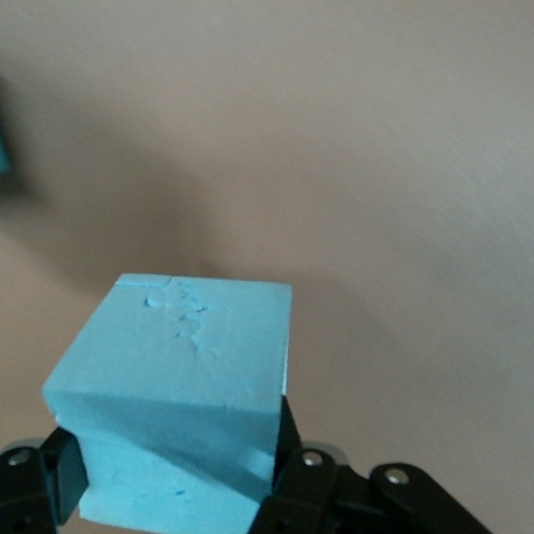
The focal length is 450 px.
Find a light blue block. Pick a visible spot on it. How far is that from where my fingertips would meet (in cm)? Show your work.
Where the fingertips would meet: at (184, 430), depth ≈ 16.4 cm
Light blue block: at (168, 387), depth ≈ 11.4 cm
Forward = object depth - fingertip depth = 11.4 - 16.4 = -5.0 cm
Right of the fingertips ≈ -0.1 cm
Down from the fingertips ≈ -3.0 cm
Straight-line distance = sqrt(forward^2 + right^2 + down^2) = sqrt((-5.0)^2 + (-0.1)^2 + (-3.0)^2) = 5.8 cm
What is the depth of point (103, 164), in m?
0.21
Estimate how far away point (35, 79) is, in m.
0.20
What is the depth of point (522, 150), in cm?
18.6
